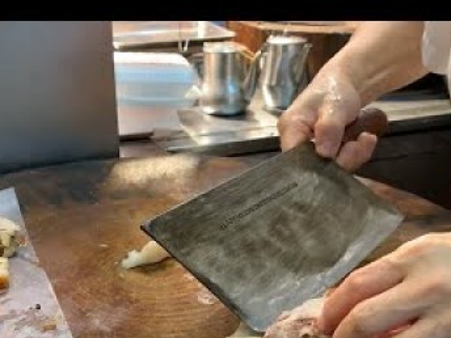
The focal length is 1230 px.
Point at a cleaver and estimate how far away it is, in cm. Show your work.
Position in the image: (278, 229)
Endpoints: (184, 266), (372, 193)
Span in pixels = sqrt((372 - 184)^2 + (266 - 193)^2) = 202 px
Physical span: about 15.8 cm
Distance = focal length * physical span / span in pixels = 1230 * 15.8 / 202 = 96.2 cm
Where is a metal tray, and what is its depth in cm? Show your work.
Position in the image: (164, 33)
Endpoints: (112, 34), (234, 32)
Span in pixels = sqrt((234 - 112)^2 + (34 - 32)^2) = 122 px
Physical span: about 16.6 cm
Distance = focal length * physical span / span in pixels = 1230 * 16.6 / 122 = 167.4 cm
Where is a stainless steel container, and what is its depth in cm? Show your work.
Position in the image: (283, 71)
Endpoints: (275, 110), (290, 36)
Span in pixels = sqrt((290 - 275)^2 + (110 - 36)^2) = 76 px
Physical span: about 9.5 cm
Distance = focal length * physical span / span in pixels = 1230 * 9.5 / 76 = 153.8 cm
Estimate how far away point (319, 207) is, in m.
1.001
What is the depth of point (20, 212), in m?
1.111
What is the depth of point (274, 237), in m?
0.955
